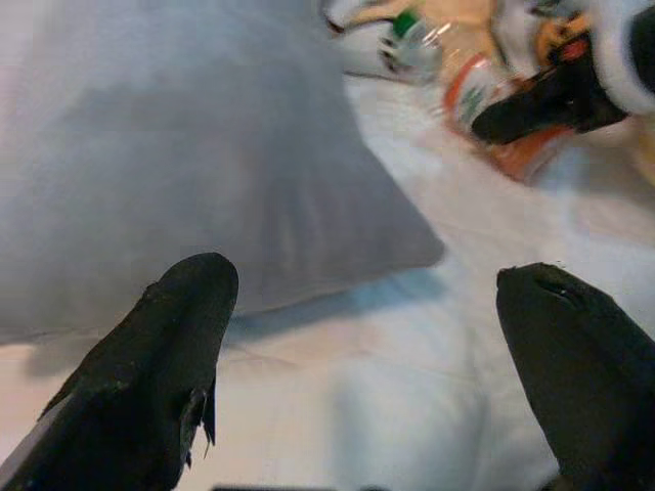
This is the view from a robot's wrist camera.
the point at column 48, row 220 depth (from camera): 7.0 inches
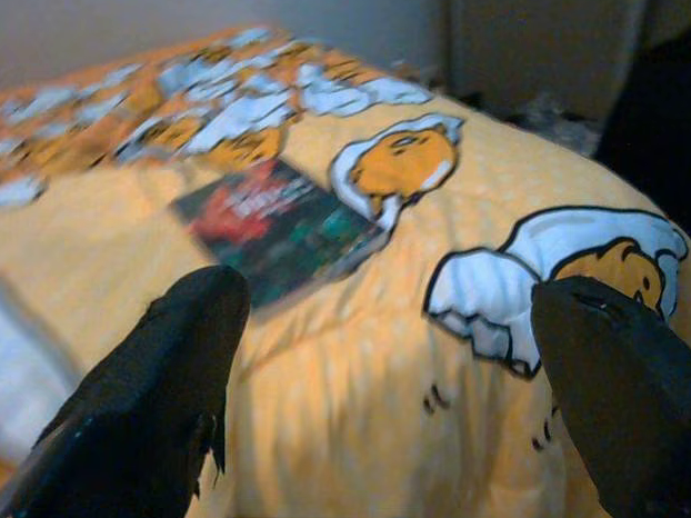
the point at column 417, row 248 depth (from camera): 14.7 inches
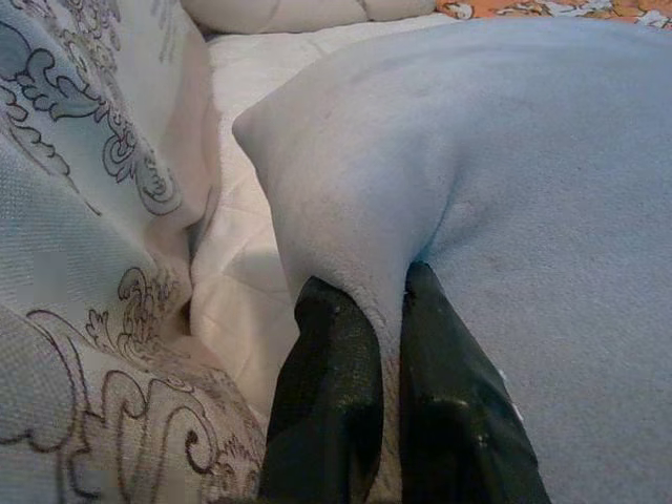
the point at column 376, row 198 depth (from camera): 3.4 inches
